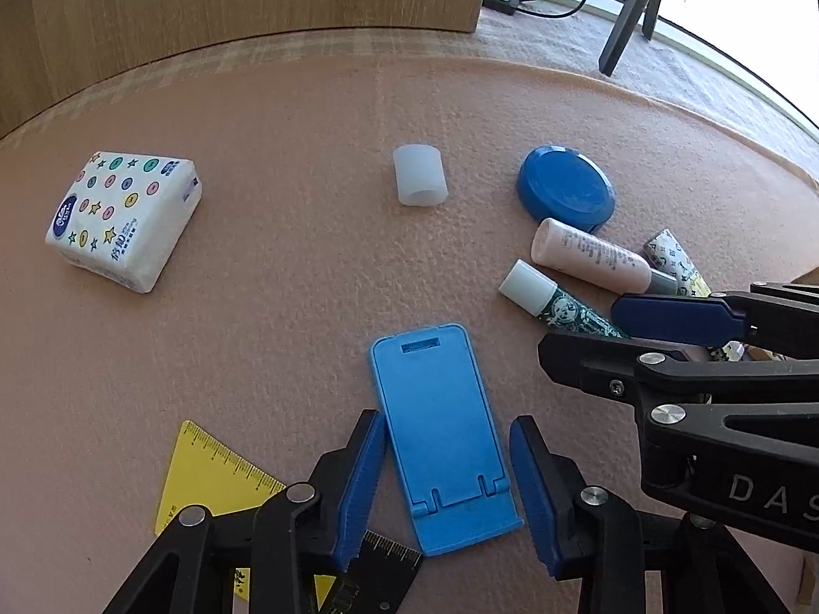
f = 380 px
[request] Is the small white cap at (525, 285) over 8.3 millimeters wide?
[reply] yes
[request] Going by the picture alone, is the blue lid at (559, 183) up or down from the small white cap at (525, 285)? One word.
[reply] up
[request] Horizontally in the image, is the blue lid at (559, 183) on the left or the right of the yellow ruler card at (206, 473)?
[reply] right
[request] From the camera's view, to reach the yellow ruler card at (206, 473), which way must the small white cap at (525, 285) travel horizontally?
[reply] left
[request] Suppose the yellow ruler card at (206, 473) doesn't move. Would the blue lid at (559, 183) have to travel farther from the camera or closer to the camera to reach it?
[reply] closer
